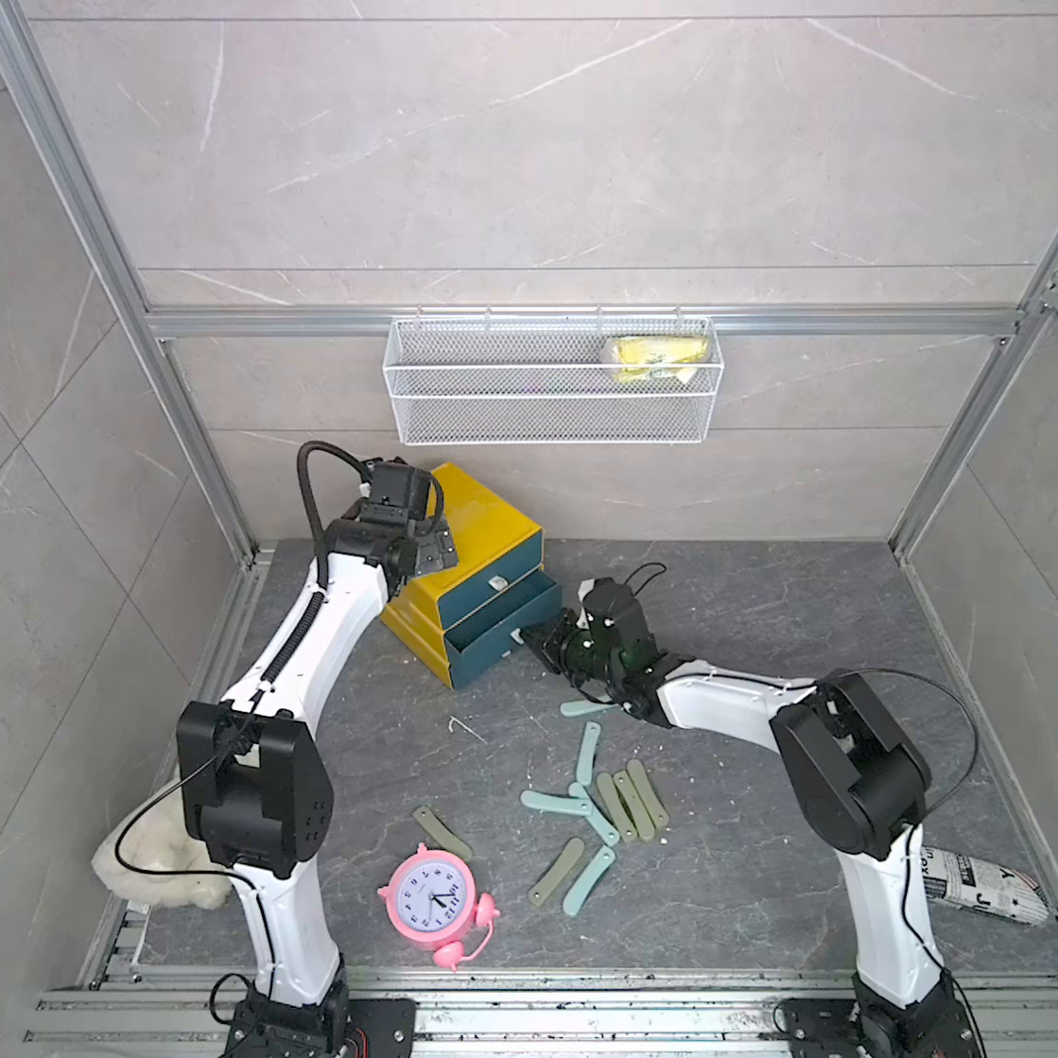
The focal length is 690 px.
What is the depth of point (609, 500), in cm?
120.0
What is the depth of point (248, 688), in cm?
51.9
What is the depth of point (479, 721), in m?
1.005
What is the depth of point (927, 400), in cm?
104.7
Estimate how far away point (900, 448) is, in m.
1.118
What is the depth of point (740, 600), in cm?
115.7
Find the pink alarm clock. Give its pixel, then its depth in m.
(433, 897), 0.822 m
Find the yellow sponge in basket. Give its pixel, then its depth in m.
(638, 358), 0.865 m
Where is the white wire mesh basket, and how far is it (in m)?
(602, 380), 0.912 m
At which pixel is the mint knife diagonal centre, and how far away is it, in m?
(602, 829), 0.897 m
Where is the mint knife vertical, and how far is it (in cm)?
(586, 758), 96.0 cm
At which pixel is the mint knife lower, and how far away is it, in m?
(576, 899), 0.844 m
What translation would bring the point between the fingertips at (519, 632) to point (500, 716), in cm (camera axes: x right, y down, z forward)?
-2.9, 12.5, 4.5
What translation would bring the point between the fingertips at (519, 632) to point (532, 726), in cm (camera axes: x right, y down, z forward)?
1.8, 13.9, 3.7
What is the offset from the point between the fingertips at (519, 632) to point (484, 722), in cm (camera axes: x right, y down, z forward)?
-5.2, 13.4, 3.8
